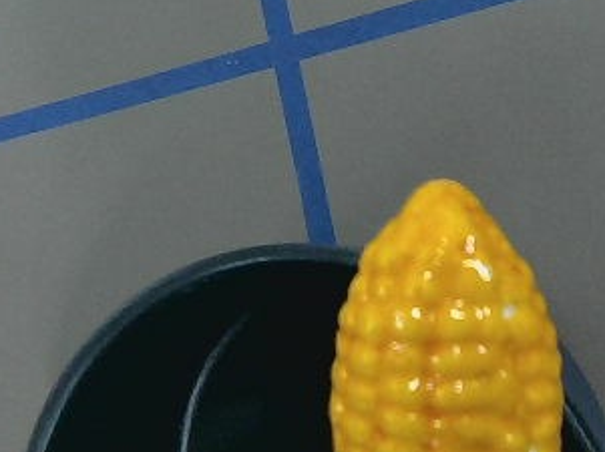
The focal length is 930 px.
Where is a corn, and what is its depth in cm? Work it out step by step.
Position in the image: (447, 406)
Edge pixels: (332, 379), (559, 379)
Size in the image = 559 − 332 = 227 px
Real size ≈ 3.6 cm
Distance from the camera = focal length × real size / size in the image = 930 × 3.6 / 227 = 14.7 cm
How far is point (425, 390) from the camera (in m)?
0.14
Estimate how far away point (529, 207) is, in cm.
31.9
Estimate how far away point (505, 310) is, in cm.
14.0
